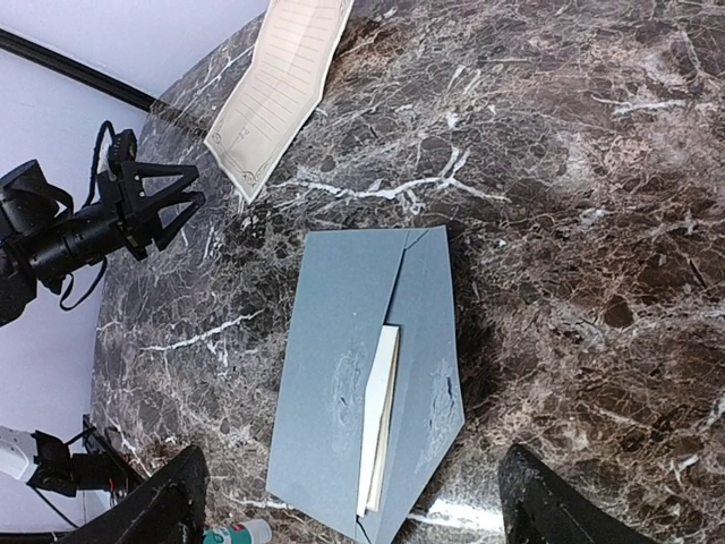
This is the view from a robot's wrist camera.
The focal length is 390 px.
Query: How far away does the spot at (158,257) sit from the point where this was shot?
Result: I'd estimate 0.507 meters.
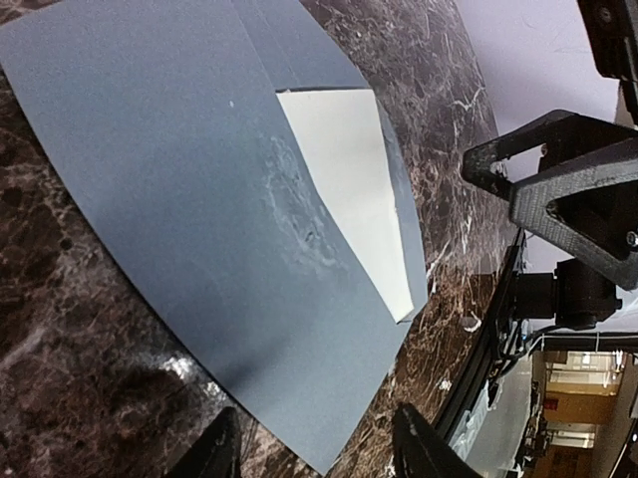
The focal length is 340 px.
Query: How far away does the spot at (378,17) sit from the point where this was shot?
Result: I'd estimate 0.211 meters.
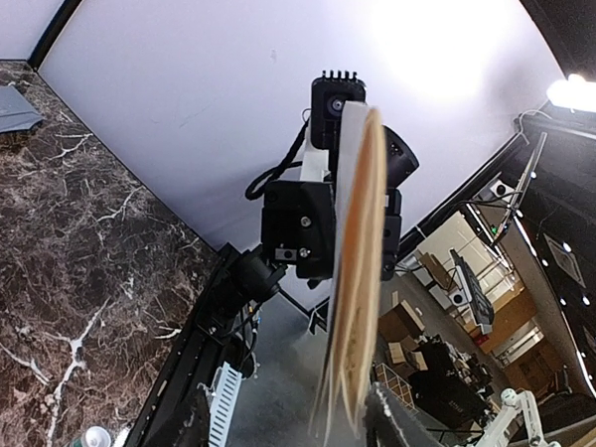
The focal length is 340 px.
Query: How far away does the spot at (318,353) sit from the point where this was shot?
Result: I'd estimate 0.772 meters.
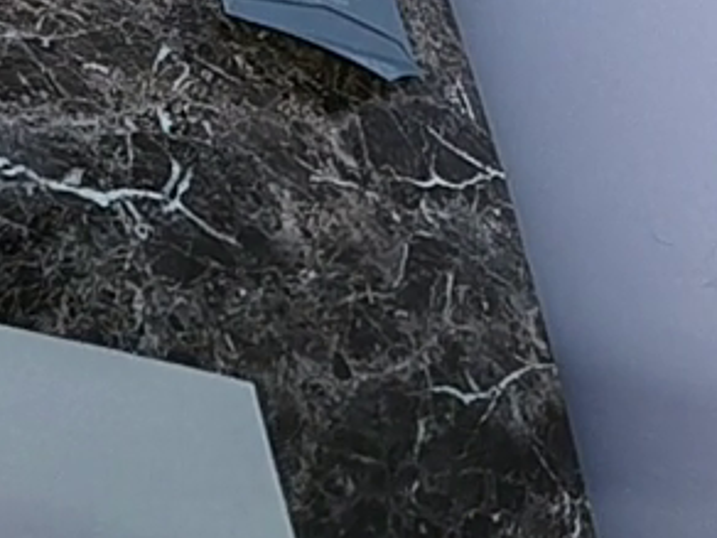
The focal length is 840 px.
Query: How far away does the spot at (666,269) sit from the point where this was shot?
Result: I'd estimate 0.727 meters.
